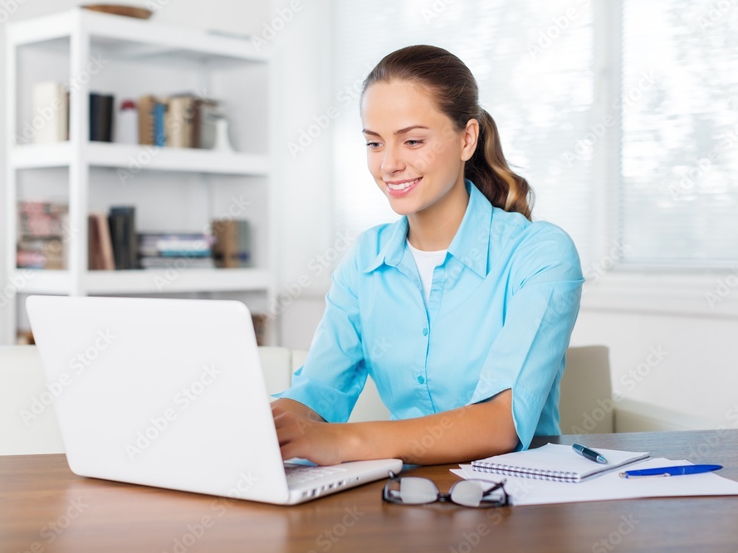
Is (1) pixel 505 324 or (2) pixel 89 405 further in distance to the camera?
(1) pixel 505 324

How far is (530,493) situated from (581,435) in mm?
386

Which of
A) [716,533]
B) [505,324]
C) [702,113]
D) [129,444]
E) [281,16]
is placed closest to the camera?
[716,533]

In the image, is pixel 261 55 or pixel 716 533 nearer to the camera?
pixel 716 533

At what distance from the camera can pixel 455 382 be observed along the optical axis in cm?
165

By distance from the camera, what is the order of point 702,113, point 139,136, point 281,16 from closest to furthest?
1. point 702,113
2. point 139,136
3. point 281,16

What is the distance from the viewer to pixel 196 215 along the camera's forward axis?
14.4 feet

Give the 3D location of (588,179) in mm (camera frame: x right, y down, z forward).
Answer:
(837, -370, 3493)

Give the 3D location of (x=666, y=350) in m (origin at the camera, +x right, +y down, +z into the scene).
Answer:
(1.01, 0.25, 3.12)

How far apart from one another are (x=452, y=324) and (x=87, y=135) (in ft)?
7.60

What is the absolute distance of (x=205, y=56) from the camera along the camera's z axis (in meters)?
4.24

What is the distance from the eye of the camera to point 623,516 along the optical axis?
0.98 metres

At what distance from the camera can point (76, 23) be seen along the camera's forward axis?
11.3ft

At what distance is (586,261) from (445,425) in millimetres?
2373

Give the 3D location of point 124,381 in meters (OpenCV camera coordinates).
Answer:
(-0.29, 0.13, 1.10)

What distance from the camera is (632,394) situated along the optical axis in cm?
323

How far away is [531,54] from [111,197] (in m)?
1.90

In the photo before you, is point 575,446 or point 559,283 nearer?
point 575,446

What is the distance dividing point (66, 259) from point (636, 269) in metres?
2.15

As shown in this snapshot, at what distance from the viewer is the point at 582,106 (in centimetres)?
350

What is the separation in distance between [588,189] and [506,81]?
61 centimetres

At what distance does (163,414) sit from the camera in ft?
3.52

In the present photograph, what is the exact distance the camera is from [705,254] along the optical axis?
315 centimetres
